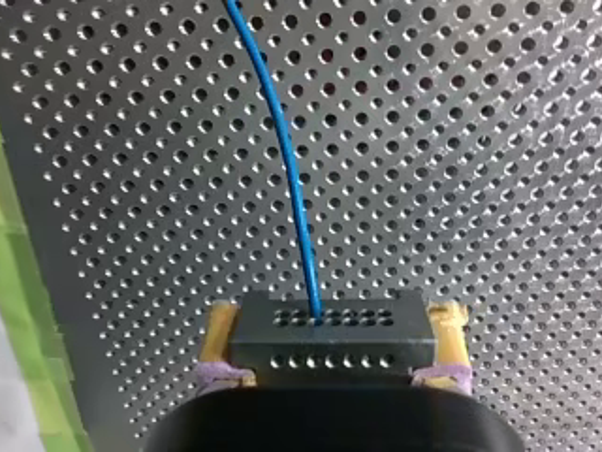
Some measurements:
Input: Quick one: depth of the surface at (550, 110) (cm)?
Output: 36
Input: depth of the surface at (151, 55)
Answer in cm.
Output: 35
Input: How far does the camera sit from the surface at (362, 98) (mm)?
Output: 362
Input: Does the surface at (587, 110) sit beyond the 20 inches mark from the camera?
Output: No
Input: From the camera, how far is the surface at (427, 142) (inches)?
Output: 15
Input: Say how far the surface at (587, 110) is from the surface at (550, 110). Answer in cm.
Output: 2
